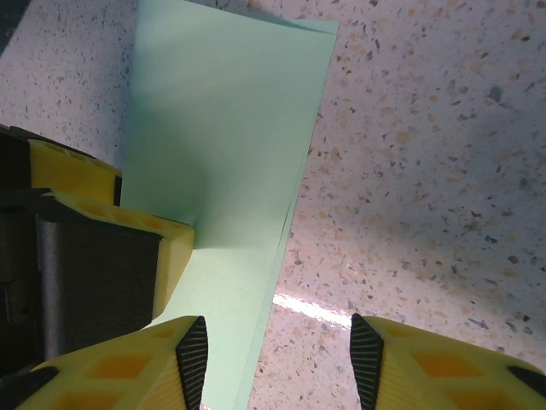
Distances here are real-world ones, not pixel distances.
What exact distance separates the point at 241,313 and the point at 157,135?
0.335 ft

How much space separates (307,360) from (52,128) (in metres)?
0.241

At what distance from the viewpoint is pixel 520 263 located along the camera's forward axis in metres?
0.095

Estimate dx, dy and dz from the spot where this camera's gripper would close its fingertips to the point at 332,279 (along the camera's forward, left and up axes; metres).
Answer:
(0.037, -0.021, 0.007)

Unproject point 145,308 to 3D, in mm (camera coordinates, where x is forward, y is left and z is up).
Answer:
(122, 47, -37)

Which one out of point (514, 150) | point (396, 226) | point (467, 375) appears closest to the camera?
point (467, 375)

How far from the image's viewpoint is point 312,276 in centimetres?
13.4

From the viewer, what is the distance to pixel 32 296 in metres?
0.100

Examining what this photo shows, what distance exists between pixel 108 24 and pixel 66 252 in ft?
0.514

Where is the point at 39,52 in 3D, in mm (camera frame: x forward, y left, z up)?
(242, 172, 114)

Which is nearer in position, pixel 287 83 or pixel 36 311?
pixel 36 311

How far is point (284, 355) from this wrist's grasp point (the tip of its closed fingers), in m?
0.062

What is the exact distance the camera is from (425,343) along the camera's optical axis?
72 millimetres

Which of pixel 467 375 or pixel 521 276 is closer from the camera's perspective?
pixel 467 375

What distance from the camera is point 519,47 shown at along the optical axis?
0.089 metres

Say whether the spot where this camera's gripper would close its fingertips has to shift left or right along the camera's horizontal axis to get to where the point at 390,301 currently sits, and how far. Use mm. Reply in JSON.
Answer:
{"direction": "right", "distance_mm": 40}

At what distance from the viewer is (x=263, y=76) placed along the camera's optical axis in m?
0.136

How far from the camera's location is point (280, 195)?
0.454 feet

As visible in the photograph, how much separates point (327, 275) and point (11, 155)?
143 mm

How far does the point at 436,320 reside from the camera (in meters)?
0.110

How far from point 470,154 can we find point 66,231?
11.9 cm

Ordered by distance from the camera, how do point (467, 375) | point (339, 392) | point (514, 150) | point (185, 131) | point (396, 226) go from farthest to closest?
point (185, 131) > point (339, 392) > point (396, 226) > point (514, 150) > point (467, 375)

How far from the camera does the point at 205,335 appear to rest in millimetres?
93

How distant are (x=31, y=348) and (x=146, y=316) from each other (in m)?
0.036

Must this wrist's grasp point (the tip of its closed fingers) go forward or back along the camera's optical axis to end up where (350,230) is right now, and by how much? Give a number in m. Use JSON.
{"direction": "forward", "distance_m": 0.030}

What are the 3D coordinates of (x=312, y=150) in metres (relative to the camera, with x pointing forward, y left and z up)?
(0.128, -0.015, 0.022)

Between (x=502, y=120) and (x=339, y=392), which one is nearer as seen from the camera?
(x=502, y=120)
